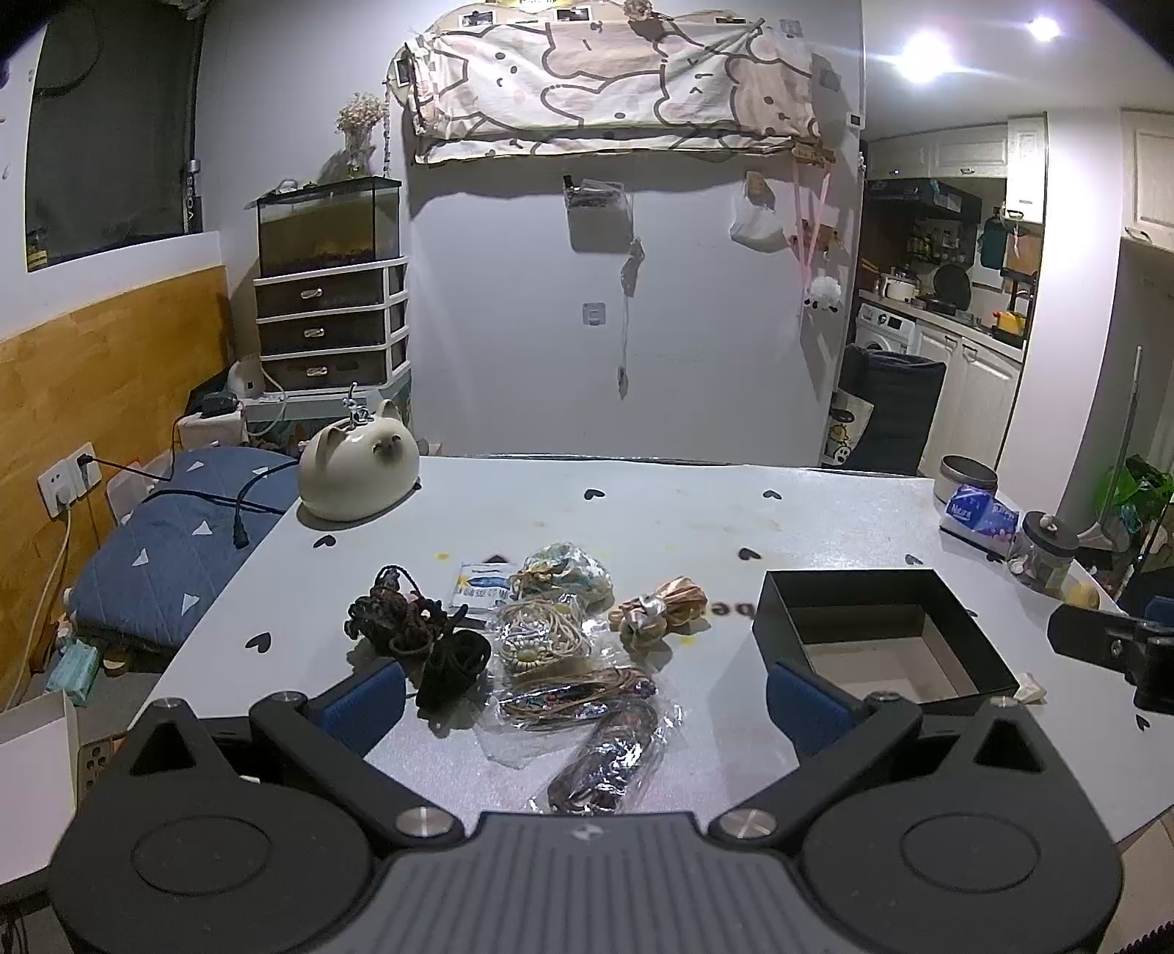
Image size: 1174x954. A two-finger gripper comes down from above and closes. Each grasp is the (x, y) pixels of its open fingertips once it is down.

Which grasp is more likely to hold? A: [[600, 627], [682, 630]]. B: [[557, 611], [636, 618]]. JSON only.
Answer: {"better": "A", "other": "finger_hits_object"}

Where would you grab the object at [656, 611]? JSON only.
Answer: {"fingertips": [[611, 633], [671, 628]]}

